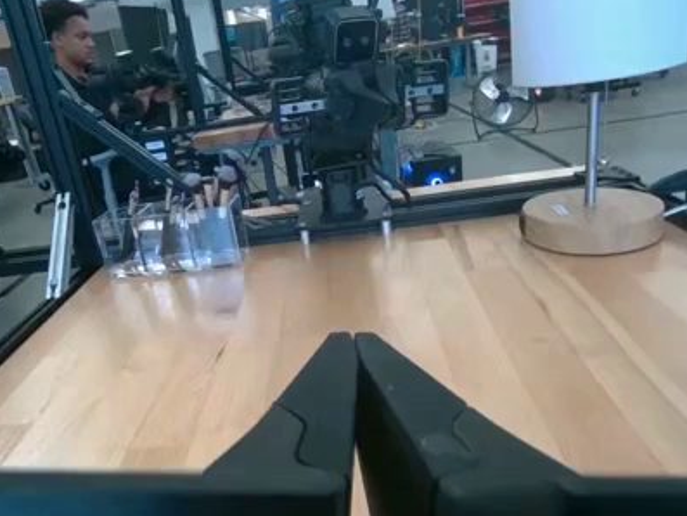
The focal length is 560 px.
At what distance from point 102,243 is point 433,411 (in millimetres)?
728

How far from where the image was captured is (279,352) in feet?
1.61

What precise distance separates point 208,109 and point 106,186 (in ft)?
5.20

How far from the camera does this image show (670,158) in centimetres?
375.6

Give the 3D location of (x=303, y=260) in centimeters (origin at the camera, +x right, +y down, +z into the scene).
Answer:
(-5.1, 0.4, 70.2)

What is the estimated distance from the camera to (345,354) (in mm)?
96

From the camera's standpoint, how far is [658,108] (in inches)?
196.28

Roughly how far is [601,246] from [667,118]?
4.92 metres

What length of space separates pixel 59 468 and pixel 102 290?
0.36 m

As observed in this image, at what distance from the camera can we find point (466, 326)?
1.623ft

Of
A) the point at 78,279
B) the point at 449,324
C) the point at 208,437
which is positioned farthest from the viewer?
the point at 78,279

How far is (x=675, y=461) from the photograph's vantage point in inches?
12.62

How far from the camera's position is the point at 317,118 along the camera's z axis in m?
0.57

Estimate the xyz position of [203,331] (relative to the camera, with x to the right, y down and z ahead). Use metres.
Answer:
(-0.140, 0.073, 0.546)

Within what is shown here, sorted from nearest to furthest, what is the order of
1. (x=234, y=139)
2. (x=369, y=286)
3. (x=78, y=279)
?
1. (x=369, y=286)
2. (x=78, y=279)
3. (x=234, y=139)

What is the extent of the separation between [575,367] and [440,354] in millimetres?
98

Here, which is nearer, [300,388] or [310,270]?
[300,388]

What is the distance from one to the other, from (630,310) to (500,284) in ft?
0.38

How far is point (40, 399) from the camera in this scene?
0.46 metres

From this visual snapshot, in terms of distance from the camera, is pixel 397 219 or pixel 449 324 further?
pixel 397 219

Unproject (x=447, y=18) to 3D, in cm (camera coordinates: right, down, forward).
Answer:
(75.1, -175.6, 423.1)

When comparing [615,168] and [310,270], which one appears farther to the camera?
[615,168]

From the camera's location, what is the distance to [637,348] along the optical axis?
1.412ft
